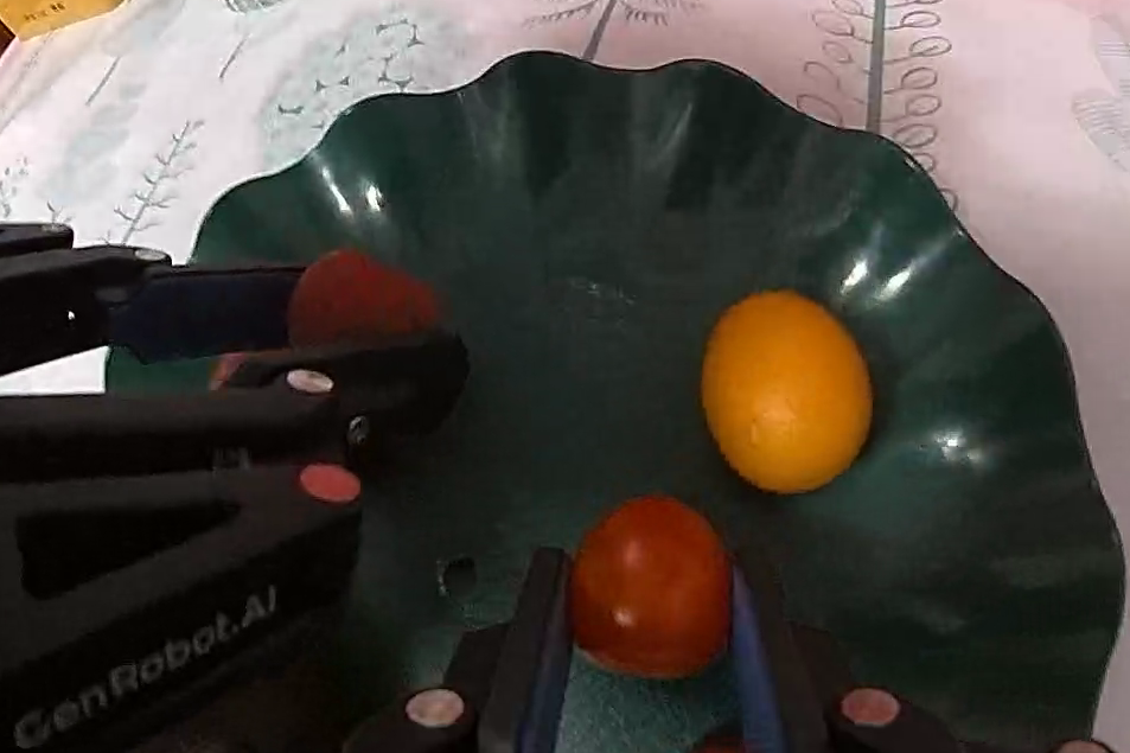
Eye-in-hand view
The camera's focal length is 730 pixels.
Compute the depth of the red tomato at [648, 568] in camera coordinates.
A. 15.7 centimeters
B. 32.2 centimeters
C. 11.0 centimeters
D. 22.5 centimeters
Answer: C
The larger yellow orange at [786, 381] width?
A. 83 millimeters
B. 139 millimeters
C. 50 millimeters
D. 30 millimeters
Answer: D
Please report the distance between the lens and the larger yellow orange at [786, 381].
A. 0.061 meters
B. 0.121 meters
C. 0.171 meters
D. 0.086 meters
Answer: B
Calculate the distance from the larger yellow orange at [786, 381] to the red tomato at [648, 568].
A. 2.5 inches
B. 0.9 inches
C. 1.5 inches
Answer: C
